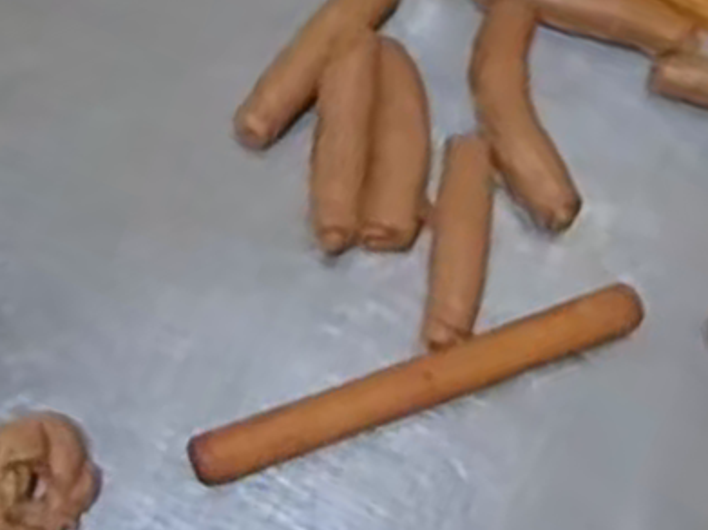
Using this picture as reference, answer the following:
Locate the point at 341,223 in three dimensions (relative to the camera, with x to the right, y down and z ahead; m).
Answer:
(-0.007, -0.022, 0.719)

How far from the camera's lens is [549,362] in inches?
27.32

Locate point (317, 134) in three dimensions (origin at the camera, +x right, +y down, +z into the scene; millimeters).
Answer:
(-20, -71, 733)

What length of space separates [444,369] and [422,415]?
27 millimetres

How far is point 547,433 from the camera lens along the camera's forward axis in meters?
0.686

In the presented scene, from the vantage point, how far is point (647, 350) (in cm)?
70.7

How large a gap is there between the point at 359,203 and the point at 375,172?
20 mm

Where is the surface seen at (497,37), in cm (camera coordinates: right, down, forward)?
(8.0, -12.7, 76.5)

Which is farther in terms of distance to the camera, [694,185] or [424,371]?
[694,185]

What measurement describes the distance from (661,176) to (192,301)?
27.0 centimetres

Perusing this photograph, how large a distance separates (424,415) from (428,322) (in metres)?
0.048

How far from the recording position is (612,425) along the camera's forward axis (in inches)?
27.01

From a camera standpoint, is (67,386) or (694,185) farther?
(694,185)

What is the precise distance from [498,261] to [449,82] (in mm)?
129

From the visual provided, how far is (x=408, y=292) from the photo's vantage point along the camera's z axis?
717mm

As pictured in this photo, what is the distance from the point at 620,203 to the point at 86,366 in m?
0.304

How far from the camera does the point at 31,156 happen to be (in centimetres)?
73.2

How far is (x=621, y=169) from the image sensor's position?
761 millimetres

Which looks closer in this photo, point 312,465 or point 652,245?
point 312,465

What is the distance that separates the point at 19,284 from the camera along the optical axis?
27.47 inches

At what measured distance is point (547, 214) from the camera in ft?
2.395
